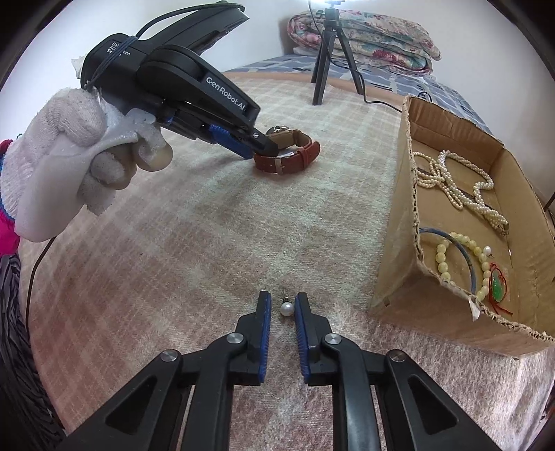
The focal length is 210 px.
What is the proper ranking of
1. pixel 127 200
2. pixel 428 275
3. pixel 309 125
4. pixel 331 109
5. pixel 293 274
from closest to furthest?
1. pixel 428 275
2. pixel 293 274
3. pixel 127 200
4. pixel 309 125
5. pixel 331 109

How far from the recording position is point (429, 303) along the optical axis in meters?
0.070

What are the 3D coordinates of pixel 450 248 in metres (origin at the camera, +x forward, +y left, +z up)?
(0.126, -0.132, -0.005)

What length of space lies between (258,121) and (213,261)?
0.209 meters

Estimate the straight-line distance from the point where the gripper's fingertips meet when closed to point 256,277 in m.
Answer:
0.022

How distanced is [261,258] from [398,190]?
108 mm

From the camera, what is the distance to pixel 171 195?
0.601ft

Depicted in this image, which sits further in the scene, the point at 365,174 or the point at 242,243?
the point at 365,174

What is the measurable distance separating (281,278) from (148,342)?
101mm

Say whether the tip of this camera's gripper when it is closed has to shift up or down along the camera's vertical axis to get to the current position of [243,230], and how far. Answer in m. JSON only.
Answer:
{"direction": "up", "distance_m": 0.044}

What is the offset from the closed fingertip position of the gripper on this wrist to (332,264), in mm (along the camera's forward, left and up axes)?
(7, -34, 21)

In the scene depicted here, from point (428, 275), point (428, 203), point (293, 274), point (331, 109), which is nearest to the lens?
point (428, 275)

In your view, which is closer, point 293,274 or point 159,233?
point 293,274

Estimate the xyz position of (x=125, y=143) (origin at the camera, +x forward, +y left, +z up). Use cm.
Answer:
(9.8, 9.7, 6.2)

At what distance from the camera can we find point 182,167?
0.207m

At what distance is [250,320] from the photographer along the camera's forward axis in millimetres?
83

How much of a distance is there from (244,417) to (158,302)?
0.094 metres

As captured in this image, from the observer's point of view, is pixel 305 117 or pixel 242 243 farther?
pixel 305 117

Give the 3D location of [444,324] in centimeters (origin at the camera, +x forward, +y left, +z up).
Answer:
(7.6, -8.1, -4.1)

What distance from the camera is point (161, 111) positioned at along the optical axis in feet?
0.350

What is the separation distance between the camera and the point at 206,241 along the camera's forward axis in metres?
0.152

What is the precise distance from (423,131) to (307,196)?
20.2cm

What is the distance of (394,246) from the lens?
0.333 feet

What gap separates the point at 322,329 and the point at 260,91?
0.424 metres

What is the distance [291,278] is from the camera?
133 mm

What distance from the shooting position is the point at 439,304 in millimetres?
66

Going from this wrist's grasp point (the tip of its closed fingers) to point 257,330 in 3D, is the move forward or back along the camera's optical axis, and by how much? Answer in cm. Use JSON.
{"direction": "back", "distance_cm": 5.3}
